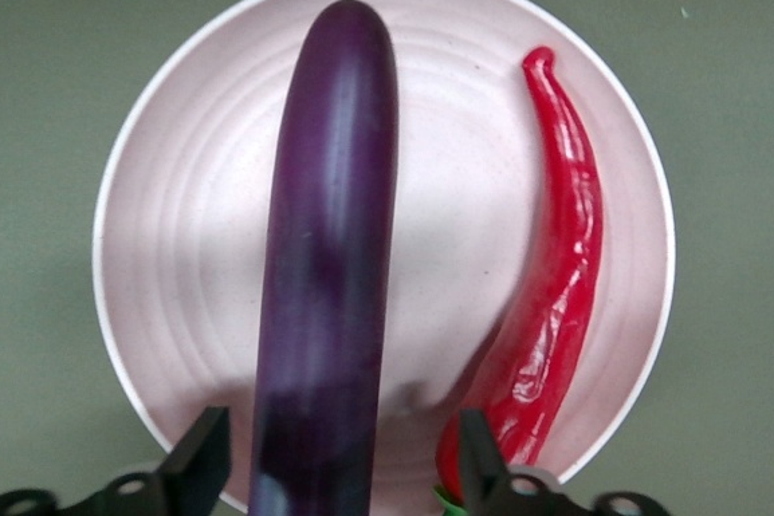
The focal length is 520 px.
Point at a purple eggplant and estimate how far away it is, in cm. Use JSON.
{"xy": [336, 166], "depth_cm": 15.1}
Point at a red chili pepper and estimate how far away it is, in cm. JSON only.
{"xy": [521, 386], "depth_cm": 17.4}
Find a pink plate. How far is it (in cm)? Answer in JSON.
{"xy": [183, 196], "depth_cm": 18.3}
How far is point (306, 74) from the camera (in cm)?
16.0
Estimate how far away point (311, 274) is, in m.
0.15
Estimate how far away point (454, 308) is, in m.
0.20
